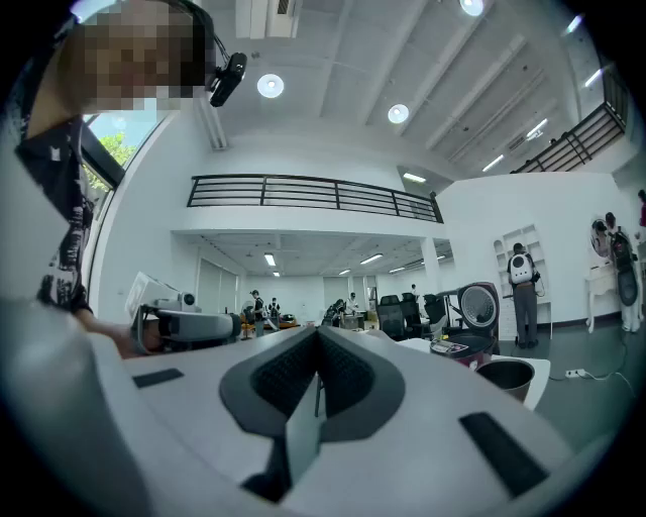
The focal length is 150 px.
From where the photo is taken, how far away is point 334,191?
10.563 feet

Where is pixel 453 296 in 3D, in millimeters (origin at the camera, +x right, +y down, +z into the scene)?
(2343, 755, 2159)

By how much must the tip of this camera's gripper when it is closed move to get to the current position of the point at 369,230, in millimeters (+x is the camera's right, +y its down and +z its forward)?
(946, -502, 2762)

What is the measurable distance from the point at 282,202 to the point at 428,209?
3.985 m

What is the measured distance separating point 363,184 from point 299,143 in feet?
6.493

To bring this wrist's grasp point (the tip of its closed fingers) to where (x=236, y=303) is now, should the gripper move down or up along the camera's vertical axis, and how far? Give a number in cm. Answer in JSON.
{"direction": "down", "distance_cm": 214.9}

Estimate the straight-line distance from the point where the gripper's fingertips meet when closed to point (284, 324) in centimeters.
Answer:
762.4

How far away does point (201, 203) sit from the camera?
2.547 meters

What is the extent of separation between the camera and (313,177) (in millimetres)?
3088

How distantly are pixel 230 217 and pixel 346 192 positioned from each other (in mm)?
2467

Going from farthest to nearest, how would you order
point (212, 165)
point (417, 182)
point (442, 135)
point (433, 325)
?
1. point (417, 182)
2. point (442, 135)
3. point (212, 165)
4. point (433, 325)

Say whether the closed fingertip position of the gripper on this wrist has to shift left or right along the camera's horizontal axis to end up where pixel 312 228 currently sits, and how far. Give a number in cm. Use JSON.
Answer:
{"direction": "left", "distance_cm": 15.2}

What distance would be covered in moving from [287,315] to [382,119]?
878.8 cm

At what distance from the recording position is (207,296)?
144.54 inches

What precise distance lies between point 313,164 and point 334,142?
3.569ft

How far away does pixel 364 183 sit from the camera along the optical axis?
3.595 m

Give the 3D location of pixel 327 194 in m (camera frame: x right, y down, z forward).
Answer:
(0.127, -1.261, 3.110)

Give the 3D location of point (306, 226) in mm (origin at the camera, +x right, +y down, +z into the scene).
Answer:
(-263, -471, 2611)

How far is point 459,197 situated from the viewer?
9.573 feet

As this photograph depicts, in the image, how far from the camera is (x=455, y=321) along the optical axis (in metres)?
1.978

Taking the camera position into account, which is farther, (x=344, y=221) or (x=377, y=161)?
(x=377, y=161)

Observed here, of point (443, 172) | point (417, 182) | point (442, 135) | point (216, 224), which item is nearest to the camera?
point (216, 224)

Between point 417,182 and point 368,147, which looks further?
point 417,182

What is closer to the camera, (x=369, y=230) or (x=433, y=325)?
(x=433, y=325)

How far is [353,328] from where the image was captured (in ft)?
17.650

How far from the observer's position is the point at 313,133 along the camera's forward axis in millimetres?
3612

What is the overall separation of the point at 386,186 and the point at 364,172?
0.689 metres
